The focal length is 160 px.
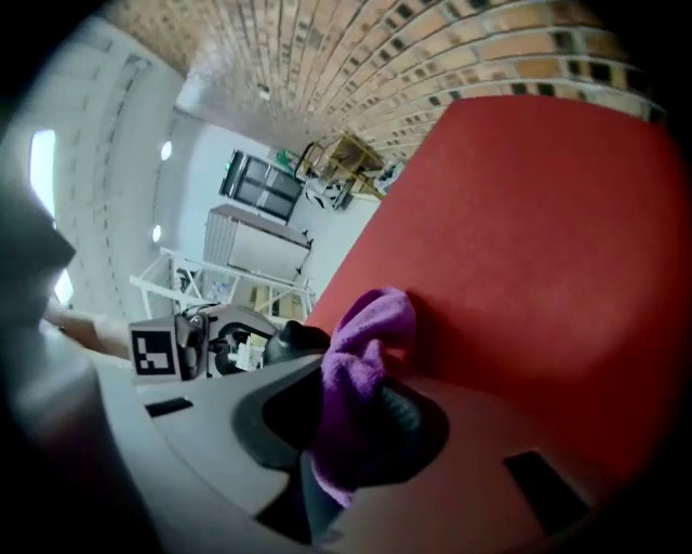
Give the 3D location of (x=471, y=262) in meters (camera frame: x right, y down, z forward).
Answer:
(0.123, -0.011, 0.133)

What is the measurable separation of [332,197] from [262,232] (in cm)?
121.6

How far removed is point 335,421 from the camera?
8.0cm

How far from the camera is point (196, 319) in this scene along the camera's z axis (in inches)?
6.12

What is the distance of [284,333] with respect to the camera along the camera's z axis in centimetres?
16.6

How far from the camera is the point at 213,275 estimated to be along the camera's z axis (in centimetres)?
158.5

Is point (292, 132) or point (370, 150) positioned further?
point (292, 132)

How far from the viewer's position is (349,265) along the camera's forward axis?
30.7 centimetres

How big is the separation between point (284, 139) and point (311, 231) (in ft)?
5.88

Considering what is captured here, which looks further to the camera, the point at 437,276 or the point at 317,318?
the point at 317,318

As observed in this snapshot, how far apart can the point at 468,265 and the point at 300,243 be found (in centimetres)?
274.3

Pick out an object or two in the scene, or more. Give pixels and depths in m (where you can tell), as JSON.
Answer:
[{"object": "kettle", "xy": [288, 341], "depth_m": 0.158}, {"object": "red tabletop", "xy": [542, 238]}, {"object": "cloth", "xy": [363, 356]}]

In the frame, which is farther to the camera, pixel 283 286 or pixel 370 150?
pixel 283 286

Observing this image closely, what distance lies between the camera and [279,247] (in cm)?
256.6

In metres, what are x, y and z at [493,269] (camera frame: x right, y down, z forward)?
(0.133, -0.004, 0.115)

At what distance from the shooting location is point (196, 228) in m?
3.65

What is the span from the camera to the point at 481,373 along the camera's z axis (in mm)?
99

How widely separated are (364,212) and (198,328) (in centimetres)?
180.8
